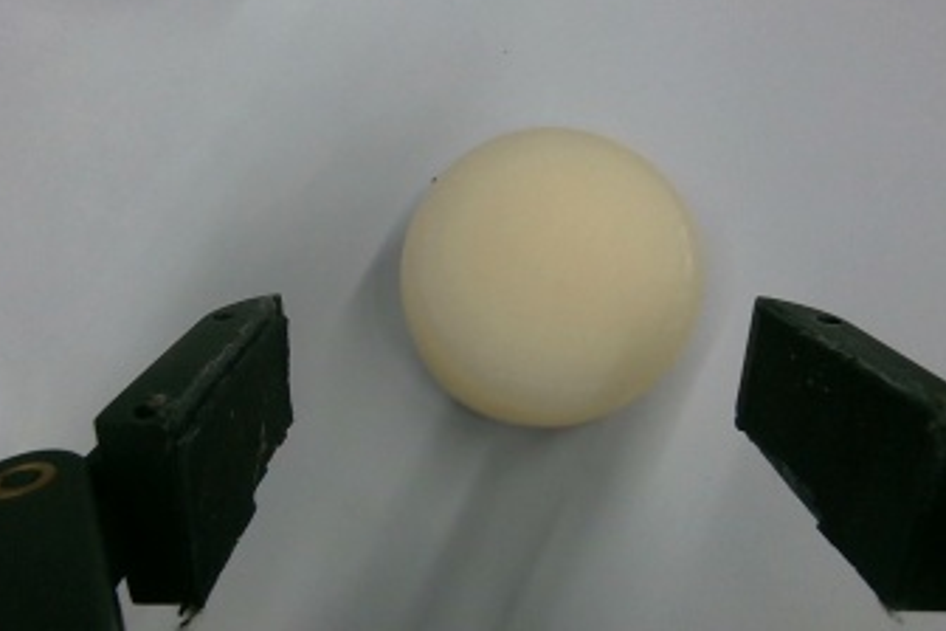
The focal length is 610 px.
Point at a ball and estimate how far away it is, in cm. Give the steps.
Location: (550, 269)
Edge pixels: (401, 278), (699, 278)
Size in pixels = 699 - 401 = 298 px
True size ≈ 6.8 cm
Distance = focal length × true size / size in pixels = 610 × 6.8 / 298 = 13.9 cm
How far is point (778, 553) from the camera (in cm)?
14.8
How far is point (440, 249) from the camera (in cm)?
13.6
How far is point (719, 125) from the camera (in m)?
0.175
